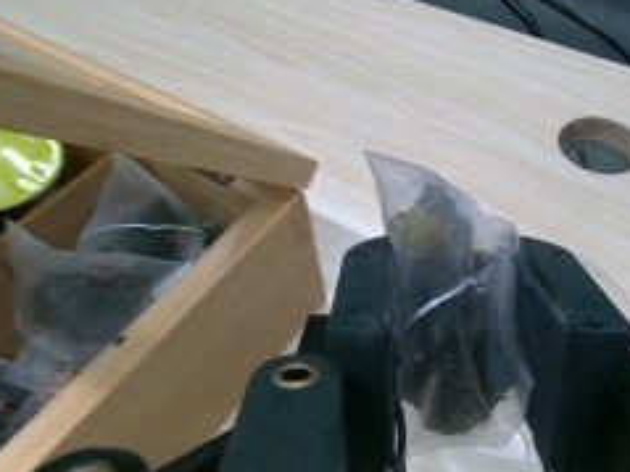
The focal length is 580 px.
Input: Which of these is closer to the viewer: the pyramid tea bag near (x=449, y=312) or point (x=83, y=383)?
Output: The pyramid tea bag near (x=449, y=312)
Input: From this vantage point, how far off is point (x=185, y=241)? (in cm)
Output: 22.9 cm
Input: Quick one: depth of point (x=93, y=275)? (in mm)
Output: 213 mm
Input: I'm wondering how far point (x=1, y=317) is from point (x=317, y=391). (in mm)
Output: 205 mm
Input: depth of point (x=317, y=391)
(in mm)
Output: 65 mm
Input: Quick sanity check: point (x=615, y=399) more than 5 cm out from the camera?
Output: Yes
